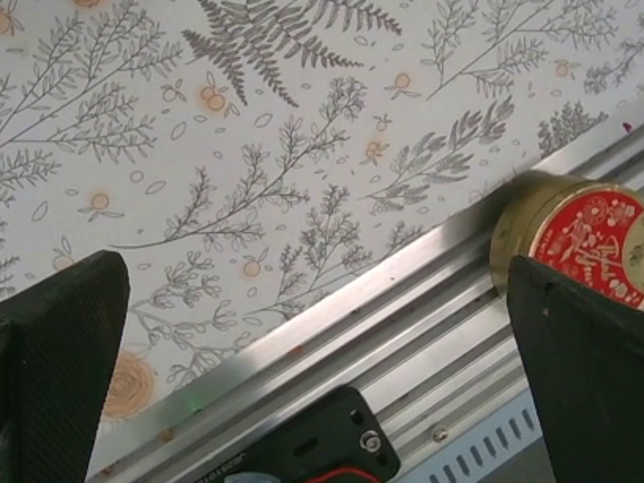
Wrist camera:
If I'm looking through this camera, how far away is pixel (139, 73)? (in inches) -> Approximately 12 inches
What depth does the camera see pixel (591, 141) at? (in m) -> Approximately 0.40 metres
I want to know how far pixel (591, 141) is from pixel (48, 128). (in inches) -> Approximately 13 inches
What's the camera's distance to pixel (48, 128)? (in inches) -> Approximately 12 inches
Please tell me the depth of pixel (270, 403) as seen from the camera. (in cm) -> Approximately 38 centimetres
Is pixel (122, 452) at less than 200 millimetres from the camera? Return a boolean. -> False
